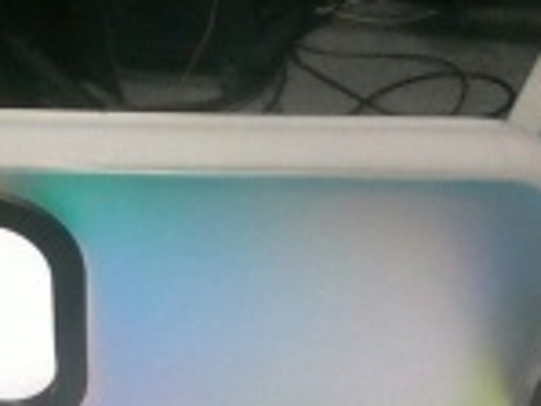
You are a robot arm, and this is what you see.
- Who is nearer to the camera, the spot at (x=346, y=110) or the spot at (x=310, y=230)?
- the spot at (x=310, y=230)
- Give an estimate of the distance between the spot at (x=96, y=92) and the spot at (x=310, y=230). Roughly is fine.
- 1.6 m
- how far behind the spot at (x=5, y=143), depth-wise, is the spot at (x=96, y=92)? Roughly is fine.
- 1.5 m
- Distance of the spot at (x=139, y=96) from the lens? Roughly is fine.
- 1.7 m
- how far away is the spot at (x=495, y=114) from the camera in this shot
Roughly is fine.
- 1.6 m
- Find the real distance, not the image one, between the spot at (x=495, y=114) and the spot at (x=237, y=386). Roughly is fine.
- 1.6 m
